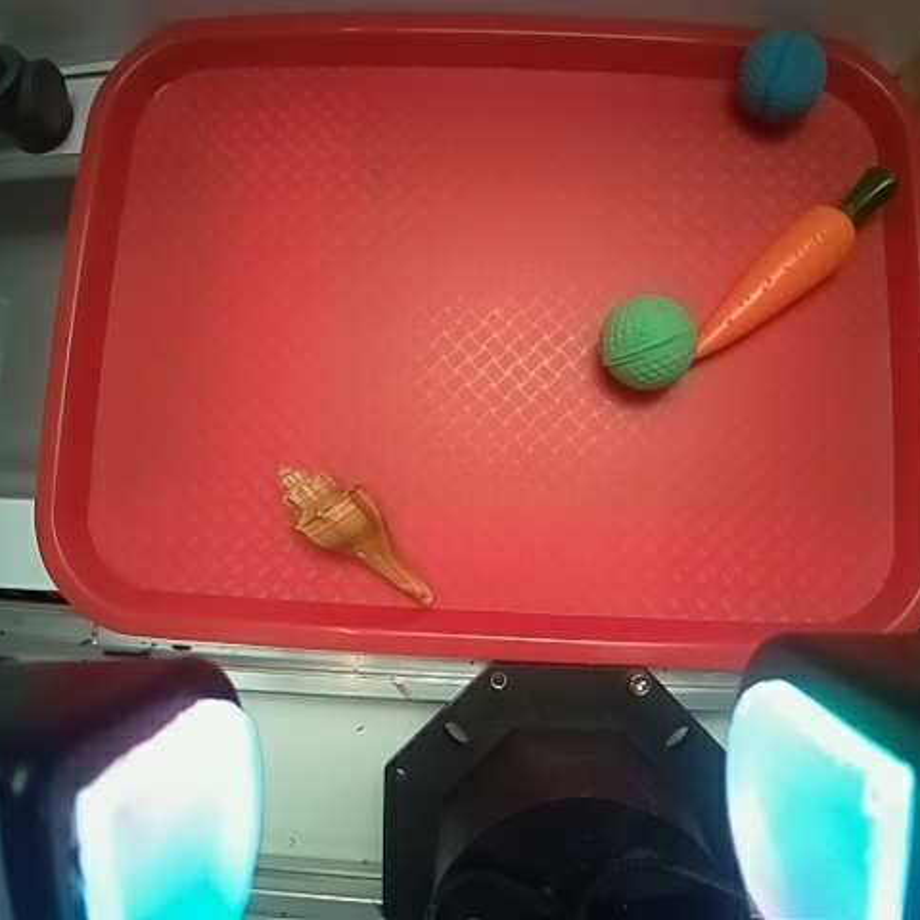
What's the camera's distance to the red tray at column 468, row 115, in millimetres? I'd estimate 311 mm.
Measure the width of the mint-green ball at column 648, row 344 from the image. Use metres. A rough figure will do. I'd say 0.04 m.
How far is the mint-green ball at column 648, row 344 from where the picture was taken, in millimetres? 273 mm, roughly.
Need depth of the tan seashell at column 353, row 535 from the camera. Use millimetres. The depth is 281 mm.
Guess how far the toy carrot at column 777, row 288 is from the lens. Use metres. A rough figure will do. Maybe 0.28 m.
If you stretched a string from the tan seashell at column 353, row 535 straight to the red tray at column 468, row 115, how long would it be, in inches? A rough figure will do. Roughly 8 in in a straight line.
